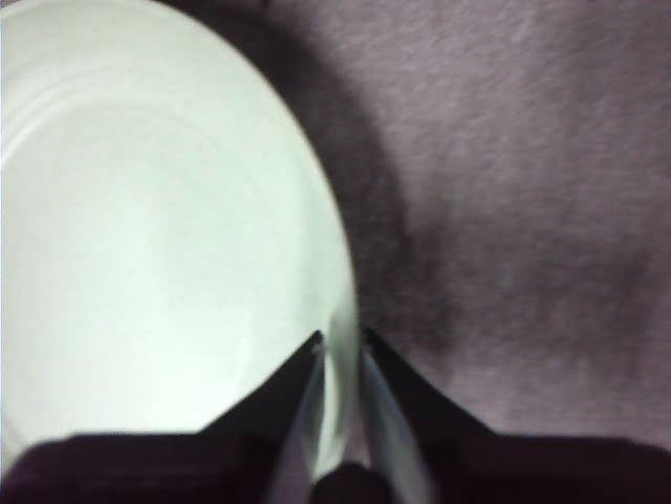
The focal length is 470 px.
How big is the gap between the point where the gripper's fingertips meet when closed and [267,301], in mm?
31

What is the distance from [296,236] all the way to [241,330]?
3.6 cm

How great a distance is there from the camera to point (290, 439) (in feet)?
0.271

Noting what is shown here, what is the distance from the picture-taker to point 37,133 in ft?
0.564

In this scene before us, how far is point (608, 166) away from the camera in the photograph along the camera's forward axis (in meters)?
0.125

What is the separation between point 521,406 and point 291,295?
74mm

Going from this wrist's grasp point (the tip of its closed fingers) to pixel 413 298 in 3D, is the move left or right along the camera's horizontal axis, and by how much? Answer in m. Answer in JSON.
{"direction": "right", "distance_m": 0.021}

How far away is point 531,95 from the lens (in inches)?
5.16

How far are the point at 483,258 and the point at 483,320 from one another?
1.8 cm

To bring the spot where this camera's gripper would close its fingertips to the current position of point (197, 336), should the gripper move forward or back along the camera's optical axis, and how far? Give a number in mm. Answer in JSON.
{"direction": "forward", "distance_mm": 24}

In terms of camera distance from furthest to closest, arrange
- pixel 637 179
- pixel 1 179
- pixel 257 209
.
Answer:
pixel 1 179
pixel 257 209
pixel 637 179

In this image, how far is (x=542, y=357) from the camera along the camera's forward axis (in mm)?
131

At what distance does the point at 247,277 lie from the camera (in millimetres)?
152

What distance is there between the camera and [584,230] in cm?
12.7

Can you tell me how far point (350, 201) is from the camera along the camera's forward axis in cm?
14.8

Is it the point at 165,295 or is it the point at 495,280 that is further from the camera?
the point at 165,295

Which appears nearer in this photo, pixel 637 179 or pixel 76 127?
pixel 637 179

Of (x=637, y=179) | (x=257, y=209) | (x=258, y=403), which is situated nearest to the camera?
(x=258, y=403)

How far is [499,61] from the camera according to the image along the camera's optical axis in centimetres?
13.4

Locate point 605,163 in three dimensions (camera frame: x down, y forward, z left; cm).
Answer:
(-2.3, 12.6, -6.9)

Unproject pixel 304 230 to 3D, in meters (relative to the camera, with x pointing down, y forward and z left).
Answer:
(-0.006, 0.145, 0.012)

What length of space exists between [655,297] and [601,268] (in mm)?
15

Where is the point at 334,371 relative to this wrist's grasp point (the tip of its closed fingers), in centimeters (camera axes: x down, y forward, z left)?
(0.9, 0.3, 0.2)

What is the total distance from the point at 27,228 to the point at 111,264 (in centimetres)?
3.9

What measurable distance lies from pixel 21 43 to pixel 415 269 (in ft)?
0.510

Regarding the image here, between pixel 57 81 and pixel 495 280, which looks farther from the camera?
pixel 57 81

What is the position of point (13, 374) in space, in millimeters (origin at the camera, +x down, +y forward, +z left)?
(47, 180, 126)
